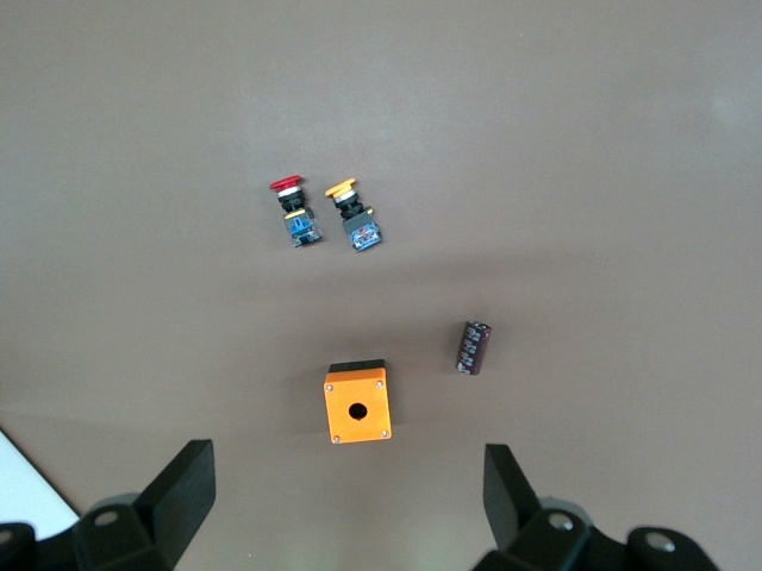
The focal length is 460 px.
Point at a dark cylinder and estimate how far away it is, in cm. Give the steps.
Position in the image: (475, 345)
Opposite edges: (465, 372), (479, 322)
Span in the image = sqrt((479 - 465)^2 + (372 - 322)^2) = 52 px
Actual span ≈ 6.6 cm
Distance = focal length * actual span / span in the image = 460 * 6.6 / 52 = 58.4 cm
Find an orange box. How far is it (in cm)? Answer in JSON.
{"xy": [358, 406], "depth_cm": 55.0}
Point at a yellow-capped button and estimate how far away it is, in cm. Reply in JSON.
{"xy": [351, 214], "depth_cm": 53.2}
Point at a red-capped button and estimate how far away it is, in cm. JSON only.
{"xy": [294, 208], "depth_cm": 52.8}
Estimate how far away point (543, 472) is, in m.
0.62
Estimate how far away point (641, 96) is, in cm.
52.4
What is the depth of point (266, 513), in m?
0.64
